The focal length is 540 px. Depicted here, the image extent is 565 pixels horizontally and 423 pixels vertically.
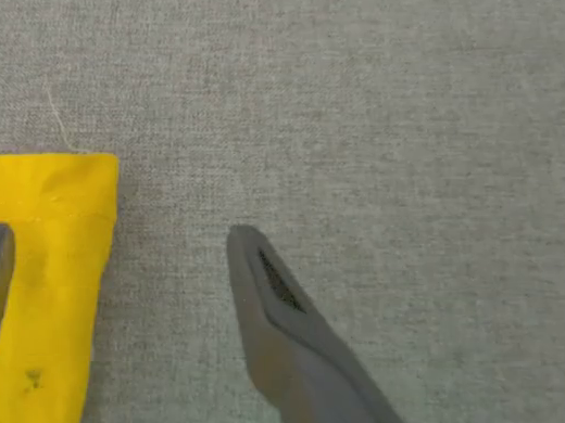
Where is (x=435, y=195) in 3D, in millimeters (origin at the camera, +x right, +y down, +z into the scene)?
(38, -5, 158)

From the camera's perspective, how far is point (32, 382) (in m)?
0.121

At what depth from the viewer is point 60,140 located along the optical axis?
0.141m

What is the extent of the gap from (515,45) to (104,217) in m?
0.130

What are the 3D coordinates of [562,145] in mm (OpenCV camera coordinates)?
(73, -18, 170)

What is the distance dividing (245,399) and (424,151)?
8.1 cm

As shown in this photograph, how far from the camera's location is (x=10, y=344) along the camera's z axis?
0.123m

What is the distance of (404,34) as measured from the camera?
17.2cm

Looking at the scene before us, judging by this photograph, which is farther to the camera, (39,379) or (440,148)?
(440,148)

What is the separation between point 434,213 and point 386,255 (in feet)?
0.058

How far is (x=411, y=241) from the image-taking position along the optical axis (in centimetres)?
15.3

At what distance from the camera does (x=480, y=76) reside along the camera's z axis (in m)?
0.172

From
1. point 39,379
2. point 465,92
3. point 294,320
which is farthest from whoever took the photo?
point 465,92

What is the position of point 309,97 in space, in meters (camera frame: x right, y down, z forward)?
(0.007, -0.033, 0.160)

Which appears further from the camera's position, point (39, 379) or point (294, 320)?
point (39, 379)

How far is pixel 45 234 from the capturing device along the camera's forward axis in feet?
0.437

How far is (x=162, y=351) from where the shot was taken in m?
0.131

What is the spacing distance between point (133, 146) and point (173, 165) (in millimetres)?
13

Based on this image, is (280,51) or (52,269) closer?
(52,269)

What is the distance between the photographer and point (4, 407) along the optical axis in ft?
0.391

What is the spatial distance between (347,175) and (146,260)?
0.192ft

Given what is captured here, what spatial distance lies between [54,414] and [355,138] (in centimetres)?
10.6

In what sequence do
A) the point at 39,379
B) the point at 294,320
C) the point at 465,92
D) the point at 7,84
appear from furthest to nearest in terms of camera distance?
the point at 465,92, the point at 7,84, the point at 39,379, the point at 294,320
